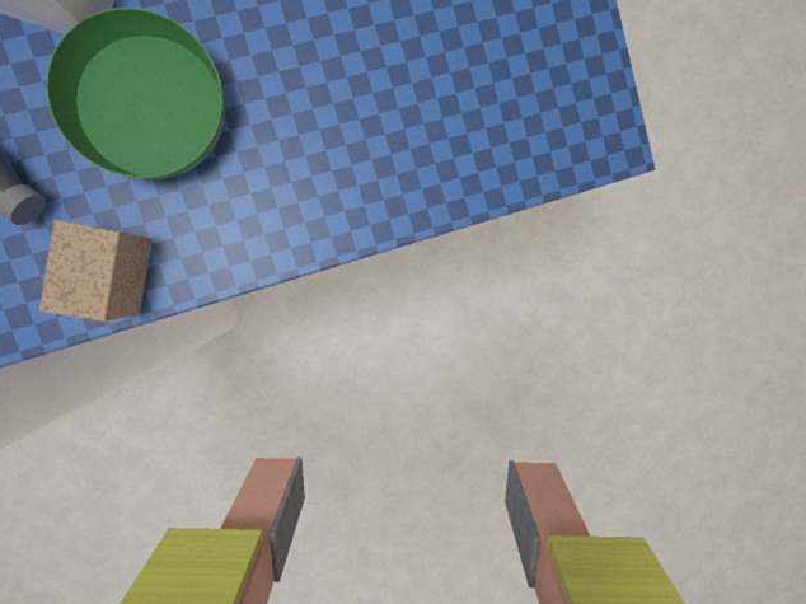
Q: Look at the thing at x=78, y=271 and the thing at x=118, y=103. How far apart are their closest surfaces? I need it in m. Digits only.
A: 0.044
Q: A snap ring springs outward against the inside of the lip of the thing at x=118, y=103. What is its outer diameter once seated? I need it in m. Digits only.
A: 0.127
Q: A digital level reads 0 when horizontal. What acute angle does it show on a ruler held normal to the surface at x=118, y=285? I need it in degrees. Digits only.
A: 0
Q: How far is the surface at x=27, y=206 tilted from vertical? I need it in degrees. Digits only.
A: 1
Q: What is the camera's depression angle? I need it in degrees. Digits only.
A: 81
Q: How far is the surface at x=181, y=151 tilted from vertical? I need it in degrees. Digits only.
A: 90
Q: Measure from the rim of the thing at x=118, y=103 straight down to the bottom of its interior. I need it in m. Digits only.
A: 0.028
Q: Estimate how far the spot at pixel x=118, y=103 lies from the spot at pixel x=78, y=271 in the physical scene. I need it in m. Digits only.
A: 0.150
